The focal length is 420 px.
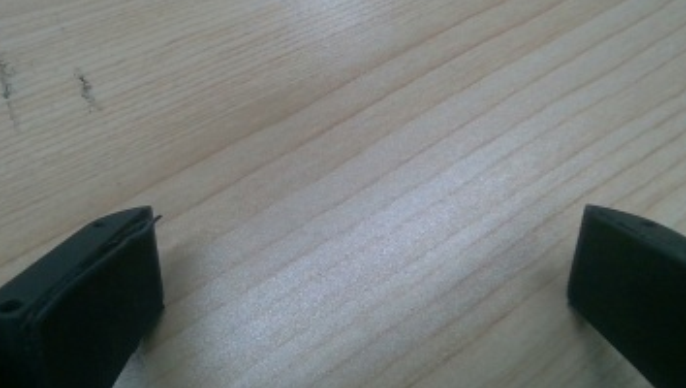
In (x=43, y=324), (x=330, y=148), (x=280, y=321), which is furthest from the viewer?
(x=330, y=148)

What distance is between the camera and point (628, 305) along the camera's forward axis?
0.244 ft

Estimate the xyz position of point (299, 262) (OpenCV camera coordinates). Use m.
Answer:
(-0.011, 0.016, 0.100)

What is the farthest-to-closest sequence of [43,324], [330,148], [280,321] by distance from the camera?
[330,148]
[280,321]
[43,324]

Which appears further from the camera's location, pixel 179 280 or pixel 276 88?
pixel 276 88

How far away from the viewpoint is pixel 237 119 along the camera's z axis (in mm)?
118

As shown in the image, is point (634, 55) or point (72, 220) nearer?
point (72, 220)

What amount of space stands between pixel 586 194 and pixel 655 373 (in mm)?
51

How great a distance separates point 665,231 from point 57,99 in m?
0.150

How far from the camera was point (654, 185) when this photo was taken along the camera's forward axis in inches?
4.47

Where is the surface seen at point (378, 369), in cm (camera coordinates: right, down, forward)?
(0.8, 3.8, 9.1)

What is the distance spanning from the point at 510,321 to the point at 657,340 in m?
0.030

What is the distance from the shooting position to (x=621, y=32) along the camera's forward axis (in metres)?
0.138

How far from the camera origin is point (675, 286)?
6.6 centimetres

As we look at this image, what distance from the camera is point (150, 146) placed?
113 mm

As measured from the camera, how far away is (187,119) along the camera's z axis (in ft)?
0.385

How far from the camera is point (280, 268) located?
9.9 cm

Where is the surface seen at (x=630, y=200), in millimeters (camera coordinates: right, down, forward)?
(74, 2, 111)

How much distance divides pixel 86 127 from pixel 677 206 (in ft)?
0.523

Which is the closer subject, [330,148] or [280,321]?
[280,321]

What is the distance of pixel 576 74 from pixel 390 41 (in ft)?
0.186

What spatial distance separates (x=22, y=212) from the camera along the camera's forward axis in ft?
0.337

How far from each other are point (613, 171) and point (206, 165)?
0.108 metres
